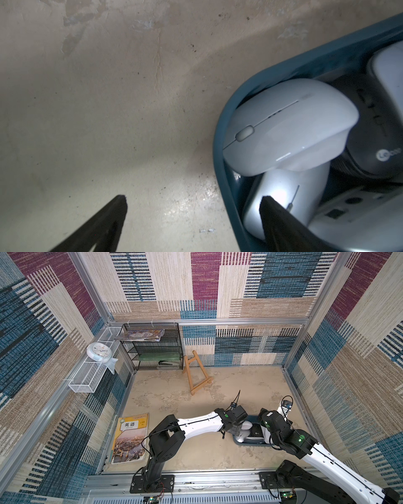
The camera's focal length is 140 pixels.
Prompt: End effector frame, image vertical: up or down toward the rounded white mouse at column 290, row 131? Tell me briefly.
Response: Go up.

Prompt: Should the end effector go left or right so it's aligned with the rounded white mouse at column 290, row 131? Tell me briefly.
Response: Easy: right.

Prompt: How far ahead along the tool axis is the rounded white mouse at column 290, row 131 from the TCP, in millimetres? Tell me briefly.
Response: 23 mm.

